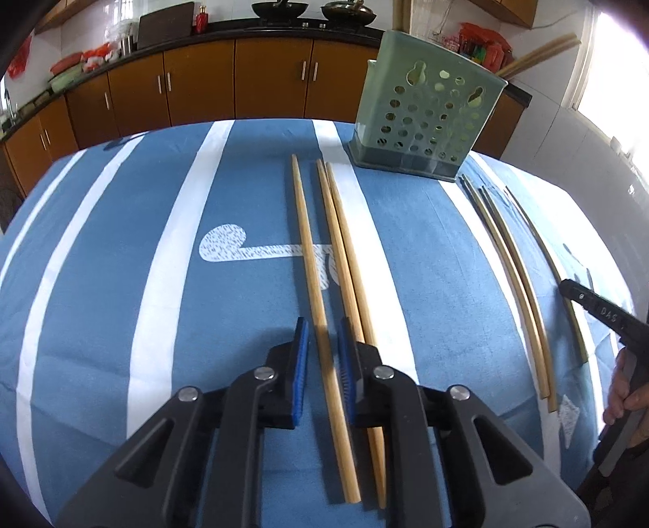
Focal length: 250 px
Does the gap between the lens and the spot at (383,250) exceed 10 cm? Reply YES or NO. YES
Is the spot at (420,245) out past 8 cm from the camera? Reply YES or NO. YES
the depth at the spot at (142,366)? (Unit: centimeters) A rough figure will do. 10
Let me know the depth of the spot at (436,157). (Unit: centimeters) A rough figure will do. 23
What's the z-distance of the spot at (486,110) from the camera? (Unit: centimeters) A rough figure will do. 17
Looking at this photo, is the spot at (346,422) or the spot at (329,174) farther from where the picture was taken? spot at (329,174)
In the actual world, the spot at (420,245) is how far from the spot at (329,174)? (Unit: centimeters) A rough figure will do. 10
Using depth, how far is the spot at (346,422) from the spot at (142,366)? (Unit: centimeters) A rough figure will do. 11
